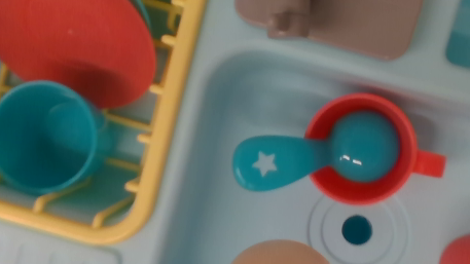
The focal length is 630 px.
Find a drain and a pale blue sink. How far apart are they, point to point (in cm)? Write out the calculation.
Drain: at (357, 229), depth ≈ 37.1 cm
Pale blue sink: at (205, 226), depth ≈ 37.0 cm
Offset in the image plane ≈ 9.0 cm
Depth offset = 37.1 - 37.0 = 0.1 cm
Distance = √(offset in the image plane² + depth offset²) = √(9.0² + 0.1²) = 9.0 cm
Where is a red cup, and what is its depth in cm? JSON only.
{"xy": [406, 150], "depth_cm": 33.2}
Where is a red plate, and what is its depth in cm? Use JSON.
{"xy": [61, 26], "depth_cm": 34.0}
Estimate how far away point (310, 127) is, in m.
0.332
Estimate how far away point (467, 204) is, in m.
0.363
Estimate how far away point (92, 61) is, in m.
0.352
